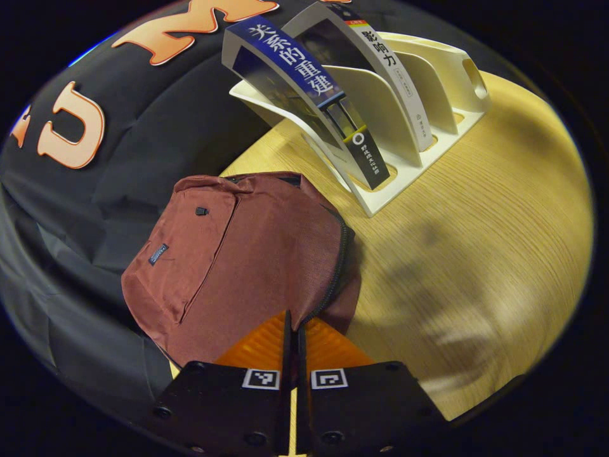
distance camera the surface at (226, 206)
Answer in centimeters. Roughly is fine. 26 cm.
For the surface at (458, 230) and the surface at (372, 362), whose distance to the camera is larger? The surface at (458, 230).
Checking: how far is the surface at (226, 206) from the surface at (378, 211), in centimeters? Roughly is fine. 20 cm.
Any idea how far the surface at (458, 230) is from the surface at (297, 338), in centimeters? Roughly is fine. 19 cm.
Compared to the surface at (350, 357), how much farther from the lens is the surface at (297, 338), in centimeters? Roughly is fine. 2 cm.
Guess how far the surface at (378, 211) is from the lens. Answer in centimeters. Roughly is fine. 24 cm.
Estimate the distance that separates the surface at (372, 362) and the surface at (430, 334). Answer in centimeters. Roughly is fine. 12 cm.
Depth reading at the surface at (430, 334), in centimeters? Roughly is fine. 14 cm.
